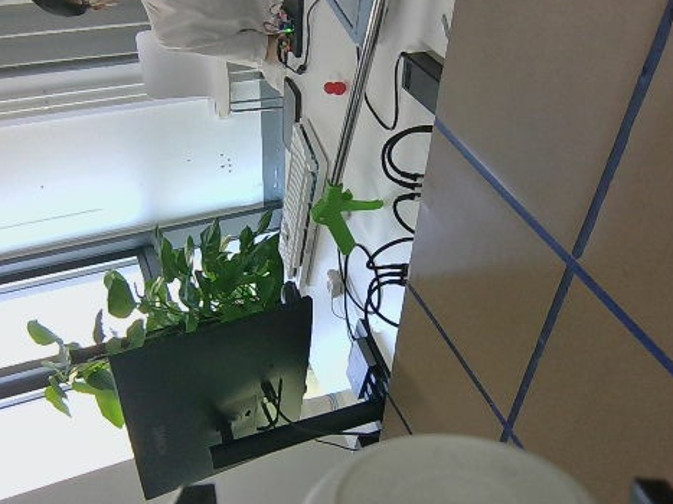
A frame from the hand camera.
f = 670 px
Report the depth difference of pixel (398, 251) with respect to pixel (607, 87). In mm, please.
505

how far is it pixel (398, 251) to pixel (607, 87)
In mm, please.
529

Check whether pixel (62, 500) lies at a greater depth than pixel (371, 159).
Yes.

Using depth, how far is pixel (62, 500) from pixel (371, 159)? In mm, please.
2133

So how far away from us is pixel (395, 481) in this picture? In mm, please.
122

